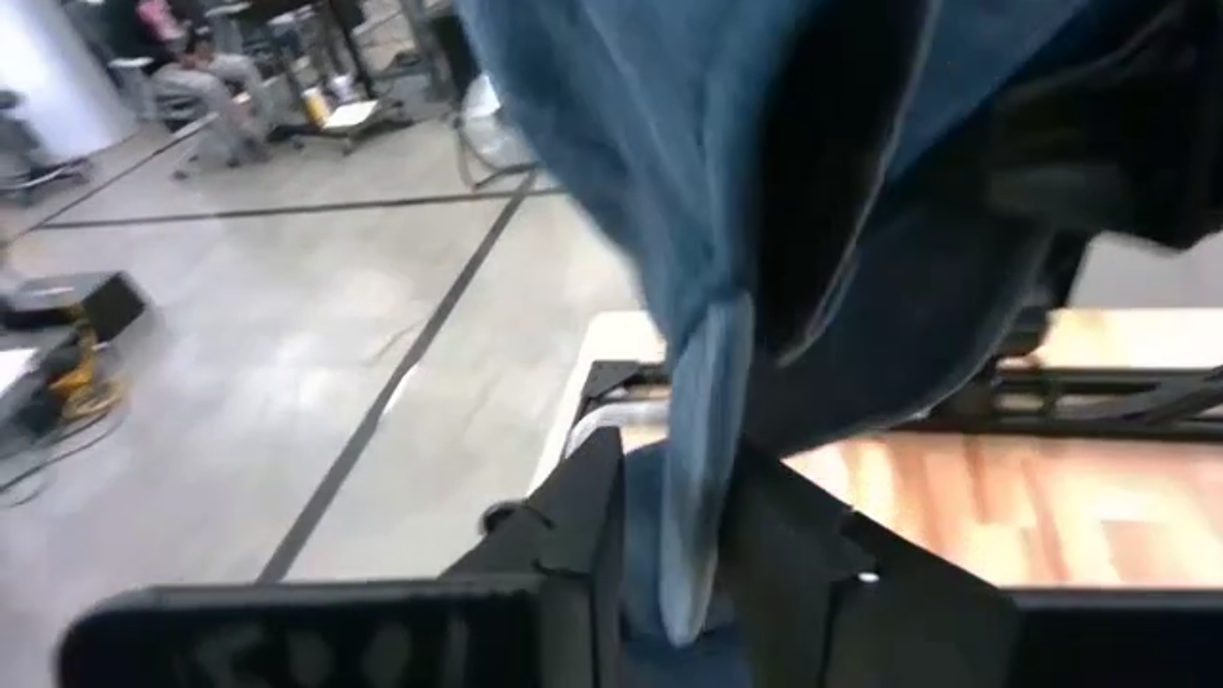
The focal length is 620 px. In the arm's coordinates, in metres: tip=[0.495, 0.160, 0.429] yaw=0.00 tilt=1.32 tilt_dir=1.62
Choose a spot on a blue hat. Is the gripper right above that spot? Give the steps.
Blue hat: pixel (692, 440)
Where the gripper would land: (674, 457)
Error right in the picture ≈ 0.005 m
Error up in the picture ≈ -0.012 m, ignoring height (the point only appears above the landing spot because of the viewpoint)
Picture right, in the arm's axes = (cos(yaw), sin(yaw)) = (cos(0.00), sin(0.00)) = (1.000, 0.000)
Picture up, in the arm's axes = (-sin(yaw), cos(yaw)) = (0.000, 1.000)
Move = error right × picture right + error up × picture up = 0.005 × (1.000, 0.000) + (-0.012) × (0.000, 1.000) = (0.005, -0.012) m
New position = tip + move = (0.495, 0.160) + (0.005, -0.012) = (0.500, 0.148) m
Distance to move = √(0.005² + (-0.012)²) = 0.013 m
Lined up (within 0.02 m)? 0.013 < 0.02, so yes
